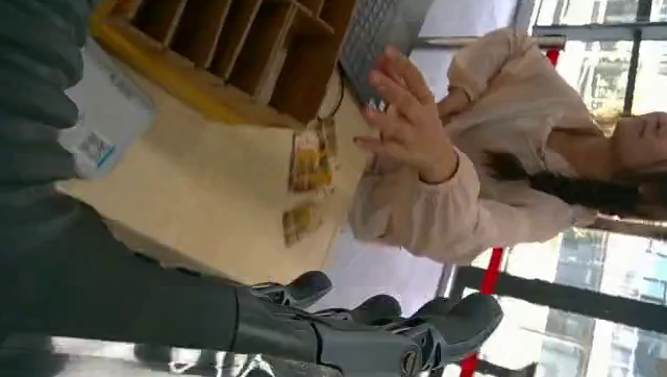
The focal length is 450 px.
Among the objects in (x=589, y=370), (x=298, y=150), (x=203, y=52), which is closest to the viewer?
(x=203, y=52)

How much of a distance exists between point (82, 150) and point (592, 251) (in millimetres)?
3579

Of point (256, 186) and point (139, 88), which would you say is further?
point (256, 186)

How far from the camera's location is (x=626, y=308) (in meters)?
2.929

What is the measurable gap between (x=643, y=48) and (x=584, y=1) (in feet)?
2.238

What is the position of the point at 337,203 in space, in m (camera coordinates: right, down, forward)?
(0.007, 0.024, 0.716)

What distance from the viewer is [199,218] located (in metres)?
0.496

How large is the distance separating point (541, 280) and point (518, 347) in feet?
1.722

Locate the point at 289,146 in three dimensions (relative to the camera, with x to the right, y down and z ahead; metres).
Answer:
(-0.057, -0.055, 0.600)

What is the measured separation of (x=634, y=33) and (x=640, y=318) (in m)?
2.451

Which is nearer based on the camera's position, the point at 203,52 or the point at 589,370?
the point at 203,52

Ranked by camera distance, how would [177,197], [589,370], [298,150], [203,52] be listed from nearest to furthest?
[203,52] → [177,197] → [298,150] → [589,370]

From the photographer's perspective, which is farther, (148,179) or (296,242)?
(296,242)

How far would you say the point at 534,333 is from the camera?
10.522ft

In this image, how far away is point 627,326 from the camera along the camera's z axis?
290.8 centimetres

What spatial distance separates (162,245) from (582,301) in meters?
3.346

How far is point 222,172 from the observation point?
0.512m

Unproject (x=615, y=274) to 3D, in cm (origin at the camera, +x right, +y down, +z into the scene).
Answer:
(203.0, 62.1, 305.3)

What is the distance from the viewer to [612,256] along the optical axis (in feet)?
10.226

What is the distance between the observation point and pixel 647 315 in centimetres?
285.6

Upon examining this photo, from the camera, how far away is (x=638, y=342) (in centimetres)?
286.2

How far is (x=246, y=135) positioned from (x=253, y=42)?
14.5cm

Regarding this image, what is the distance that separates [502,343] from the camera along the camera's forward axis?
329.1cm
